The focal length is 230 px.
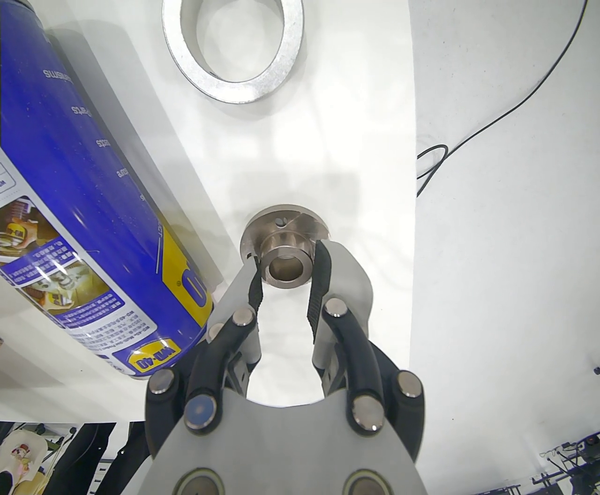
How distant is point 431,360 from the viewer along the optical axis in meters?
1.165

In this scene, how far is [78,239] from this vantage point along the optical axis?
0.079m

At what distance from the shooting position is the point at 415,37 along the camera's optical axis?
0.495 metres

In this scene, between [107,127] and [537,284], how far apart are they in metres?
1.394

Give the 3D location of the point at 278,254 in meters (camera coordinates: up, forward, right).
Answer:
(-0.002, 0.119, -0.008)

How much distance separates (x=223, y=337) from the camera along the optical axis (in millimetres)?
79

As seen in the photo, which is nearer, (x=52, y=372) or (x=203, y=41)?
(x=203, y=41)

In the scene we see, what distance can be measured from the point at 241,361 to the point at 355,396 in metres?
0.039

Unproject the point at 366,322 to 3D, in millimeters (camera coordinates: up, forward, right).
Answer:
(-26, 84, 26)

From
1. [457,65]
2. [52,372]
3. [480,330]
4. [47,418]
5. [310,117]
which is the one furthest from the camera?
[480,330]

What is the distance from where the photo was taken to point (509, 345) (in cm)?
111.0

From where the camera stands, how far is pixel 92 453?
2.599 ft

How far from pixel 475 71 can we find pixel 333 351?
2.656 feet

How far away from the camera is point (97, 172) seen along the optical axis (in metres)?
0.083

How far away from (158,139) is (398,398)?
145 mm

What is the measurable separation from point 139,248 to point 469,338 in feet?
4.599

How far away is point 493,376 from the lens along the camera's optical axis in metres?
1.235

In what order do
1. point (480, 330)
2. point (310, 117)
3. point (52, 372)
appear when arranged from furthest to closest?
point (480, 330)
point (52, 372)
point (310, 117)

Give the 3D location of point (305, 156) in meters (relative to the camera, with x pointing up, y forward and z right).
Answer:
(0.048, 0.114, 0.005)

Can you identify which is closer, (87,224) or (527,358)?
(87,224)

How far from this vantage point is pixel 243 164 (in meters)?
0.116

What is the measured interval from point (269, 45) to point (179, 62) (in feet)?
0.119

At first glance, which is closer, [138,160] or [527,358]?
[138,160]
